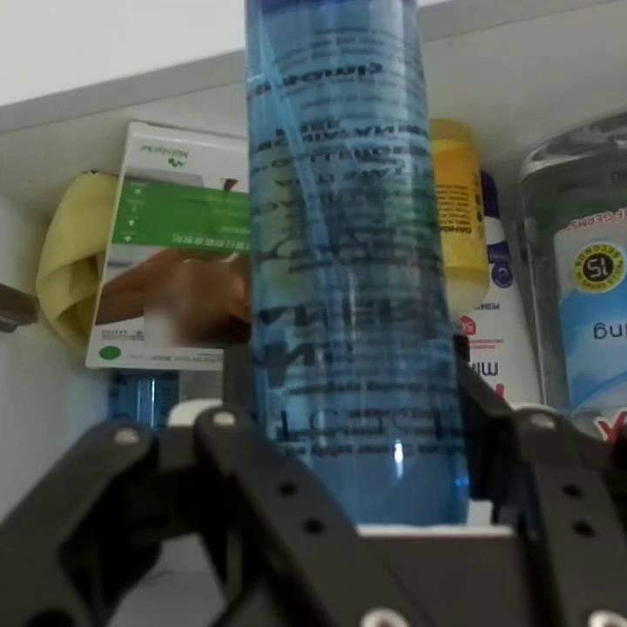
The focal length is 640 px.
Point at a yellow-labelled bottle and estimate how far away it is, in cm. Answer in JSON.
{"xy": [449, 133], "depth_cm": 27.8}
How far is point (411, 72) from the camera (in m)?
0.150
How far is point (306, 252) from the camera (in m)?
0.139
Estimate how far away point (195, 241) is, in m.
0.324
